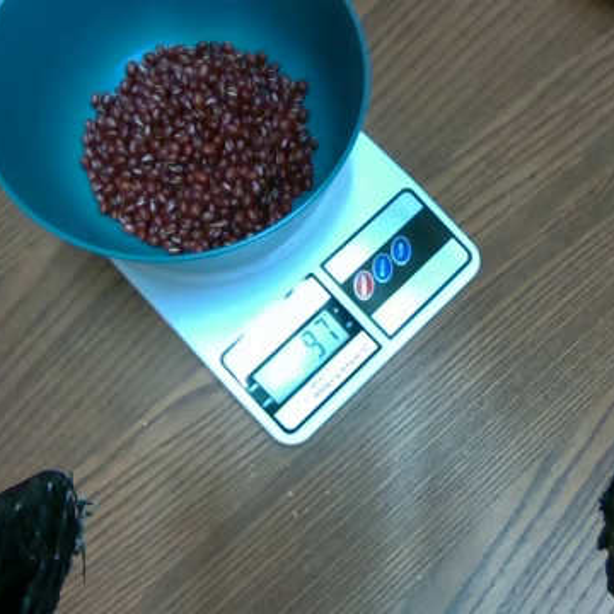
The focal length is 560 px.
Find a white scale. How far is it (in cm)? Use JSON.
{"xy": [299, 321], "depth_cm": 29.7}
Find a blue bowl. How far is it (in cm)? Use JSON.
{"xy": [60, 45], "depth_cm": 26.8}
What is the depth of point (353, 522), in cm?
29.4
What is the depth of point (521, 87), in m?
0.353
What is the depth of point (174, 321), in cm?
29.4
